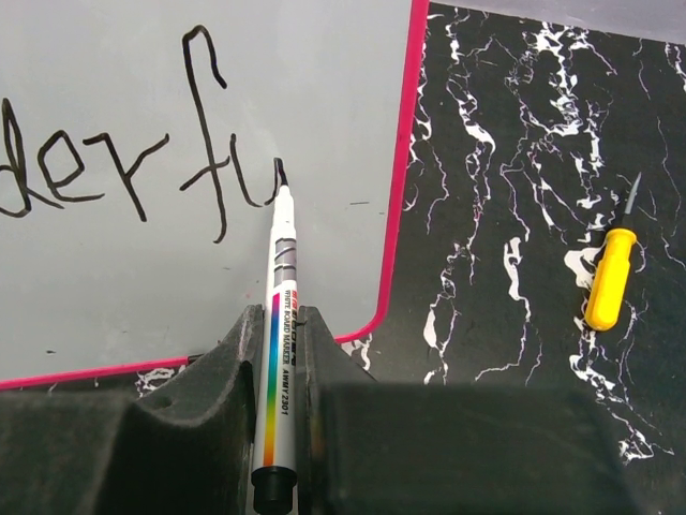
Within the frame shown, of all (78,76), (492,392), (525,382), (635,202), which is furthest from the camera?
(635,202)

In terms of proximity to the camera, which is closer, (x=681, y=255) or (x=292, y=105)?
(x=292, y=105)

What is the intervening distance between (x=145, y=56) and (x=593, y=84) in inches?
17.11

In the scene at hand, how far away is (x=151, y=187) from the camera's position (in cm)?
18.7

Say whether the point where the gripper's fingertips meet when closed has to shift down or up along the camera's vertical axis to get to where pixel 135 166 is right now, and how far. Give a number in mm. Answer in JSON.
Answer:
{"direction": "up", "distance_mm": 55}

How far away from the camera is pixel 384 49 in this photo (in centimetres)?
17.1

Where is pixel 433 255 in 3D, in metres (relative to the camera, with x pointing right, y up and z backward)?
(0.065, 0.001, -0.342)

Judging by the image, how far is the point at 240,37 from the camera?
0.514ft

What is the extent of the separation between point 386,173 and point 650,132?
0.343 metres

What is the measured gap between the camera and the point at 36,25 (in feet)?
0.457

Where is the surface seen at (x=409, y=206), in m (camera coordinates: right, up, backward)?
(0.050, 0.039, -0.361)

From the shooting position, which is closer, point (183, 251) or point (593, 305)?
point (183, 251)

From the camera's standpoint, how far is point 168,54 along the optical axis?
155 millimetres

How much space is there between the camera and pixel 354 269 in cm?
24.4

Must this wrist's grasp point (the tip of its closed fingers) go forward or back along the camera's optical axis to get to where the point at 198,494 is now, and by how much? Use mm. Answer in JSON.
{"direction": "back", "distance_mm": 98}

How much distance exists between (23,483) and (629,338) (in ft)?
1.223

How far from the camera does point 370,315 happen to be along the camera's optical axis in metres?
0.270

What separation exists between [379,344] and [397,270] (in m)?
0.057

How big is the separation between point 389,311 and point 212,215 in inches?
6.18

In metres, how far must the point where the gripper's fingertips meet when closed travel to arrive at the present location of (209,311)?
0.107

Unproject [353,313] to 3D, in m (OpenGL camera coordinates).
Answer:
(0.005, -0.032, -0.265)

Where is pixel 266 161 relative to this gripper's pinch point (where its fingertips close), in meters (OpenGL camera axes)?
(-0.012, 0.059, -0.043)

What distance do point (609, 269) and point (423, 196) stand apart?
138 millimetres

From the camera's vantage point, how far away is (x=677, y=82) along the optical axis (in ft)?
1.534

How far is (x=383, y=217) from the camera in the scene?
0.225 m

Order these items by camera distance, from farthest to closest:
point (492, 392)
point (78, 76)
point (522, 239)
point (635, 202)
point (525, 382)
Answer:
point (635, 202) → point (522, 239) → point (525, 382) → point (78, 76) → point (492, 392)

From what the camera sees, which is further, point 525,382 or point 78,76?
point 525,382
